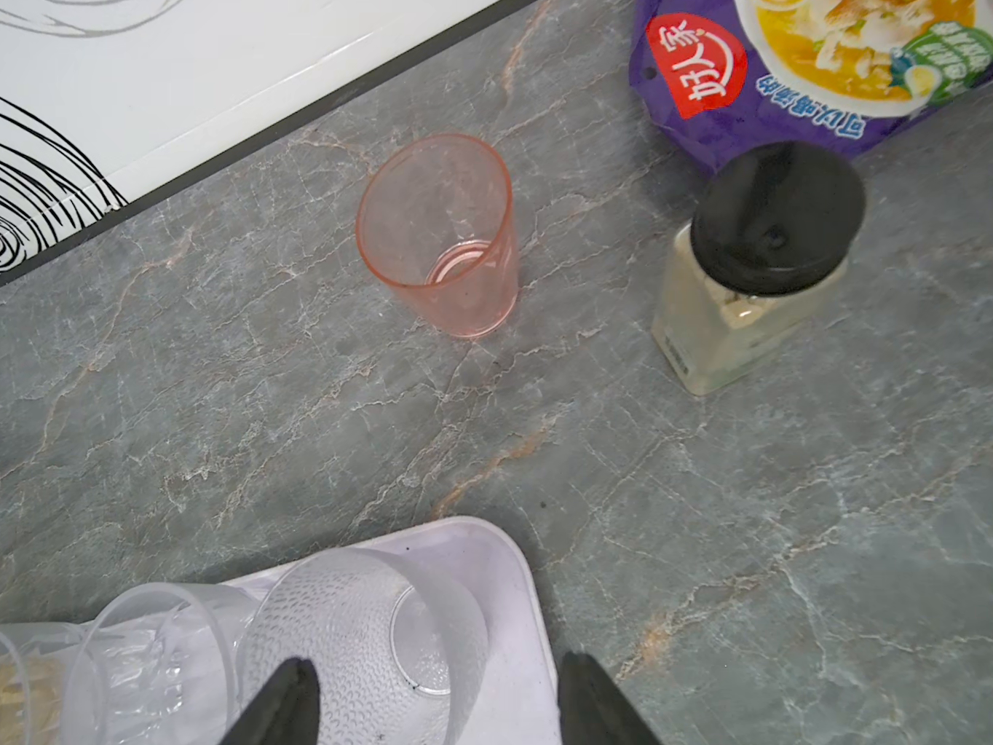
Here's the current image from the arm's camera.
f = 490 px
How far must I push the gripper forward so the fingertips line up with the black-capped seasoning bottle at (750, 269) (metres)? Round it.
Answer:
0.08 metres from the fingertips.
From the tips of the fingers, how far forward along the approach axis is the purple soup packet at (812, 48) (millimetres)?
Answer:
232 millimetres from the fingertips.
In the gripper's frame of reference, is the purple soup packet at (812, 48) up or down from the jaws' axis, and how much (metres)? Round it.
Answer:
It's 0.12 metres up.
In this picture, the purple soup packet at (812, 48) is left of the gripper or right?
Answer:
For the purple soup packet at (812, 48), it's right.
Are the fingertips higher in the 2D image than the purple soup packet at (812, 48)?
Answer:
No.
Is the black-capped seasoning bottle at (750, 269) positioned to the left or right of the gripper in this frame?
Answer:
My answer: right.
